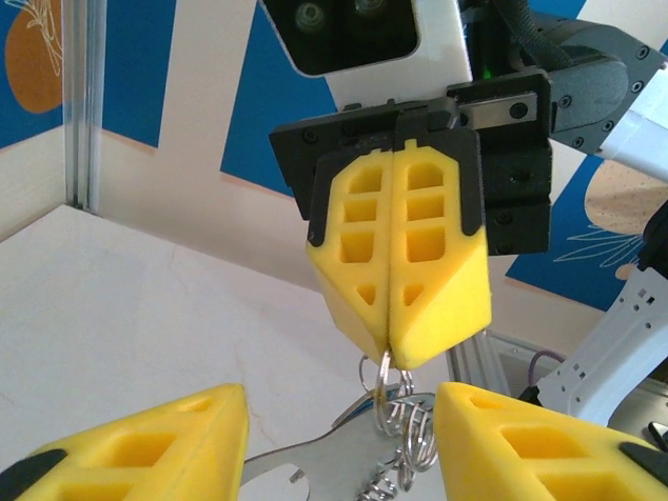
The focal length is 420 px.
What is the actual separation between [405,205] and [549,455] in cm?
6.8

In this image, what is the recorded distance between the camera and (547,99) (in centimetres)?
13.9

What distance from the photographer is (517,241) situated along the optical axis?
6.40 inches

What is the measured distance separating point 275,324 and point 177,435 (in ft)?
1.893

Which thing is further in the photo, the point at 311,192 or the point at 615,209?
the point at 615,209

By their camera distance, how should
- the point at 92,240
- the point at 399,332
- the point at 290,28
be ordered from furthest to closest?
the point at 92,240
the point at 290,28
the point at 399,332

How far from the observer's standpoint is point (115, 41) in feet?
2.040

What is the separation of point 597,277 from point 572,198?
171mm

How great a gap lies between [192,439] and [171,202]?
74.8cm

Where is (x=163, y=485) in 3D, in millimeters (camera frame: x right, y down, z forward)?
(-23, 32, 56)

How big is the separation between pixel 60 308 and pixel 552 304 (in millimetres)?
801

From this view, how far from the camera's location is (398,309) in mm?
101

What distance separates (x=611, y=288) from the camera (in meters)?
0.743

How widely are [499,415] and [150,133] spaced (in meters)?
0.739

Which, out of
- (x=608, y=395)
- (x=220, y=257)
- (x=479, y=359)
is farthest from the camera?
(x=220, y=257)

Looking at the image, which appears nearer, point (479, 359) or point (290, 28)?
point (290, 28)

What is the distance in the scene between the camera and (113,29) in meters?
0.614

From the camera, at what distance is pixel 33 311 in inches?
20.32

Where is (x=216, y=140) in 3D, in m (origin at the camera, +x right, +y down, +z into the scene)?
(-0.194, -0.182, 0.684)

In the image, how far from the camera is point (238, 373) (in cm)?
54.3

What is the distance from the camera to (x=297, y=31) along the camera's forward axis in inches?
4.88

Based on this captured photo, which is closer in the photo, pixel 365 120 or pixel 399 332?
pixel 399 332

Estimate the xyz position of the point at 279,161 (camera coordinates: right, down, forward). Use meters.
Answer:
(-0.021, -0.035, 0.162)
